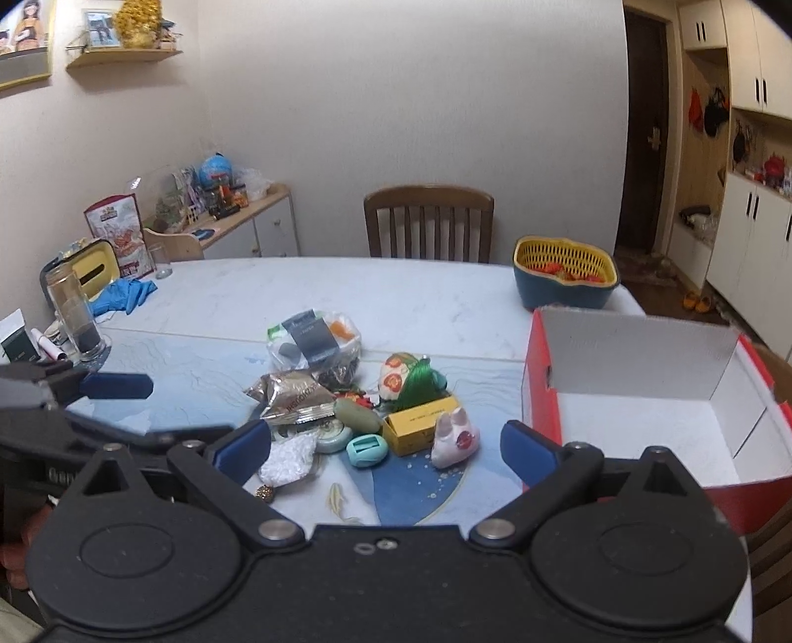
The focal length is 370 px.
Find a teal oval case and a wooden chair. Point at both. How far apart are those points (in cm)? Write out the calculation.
Teal oval case: at (366, 450), depth: about 33.4 cm
Wooden chair: at (427, 222), depth: about 131.6 cm
Offset across the image: about 55.7 cm
Depth offset = 131.6 - 33.4 = 98.2 cm
Total distance = sqrt(offset across the image^2 + depth offset^2) = sqrt(55.7^2 + 98.2^2) = 112.9 cm
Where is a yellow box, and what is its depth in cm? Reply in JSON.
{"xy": [413, 428], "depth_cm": 34.2}
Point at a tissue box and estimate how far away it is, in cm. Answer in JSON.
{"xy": [94, 269], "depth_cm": 68.1}
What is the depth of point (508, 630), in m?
0.04
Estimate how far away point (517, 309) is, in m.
0.56
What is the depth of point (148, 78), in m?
0.85
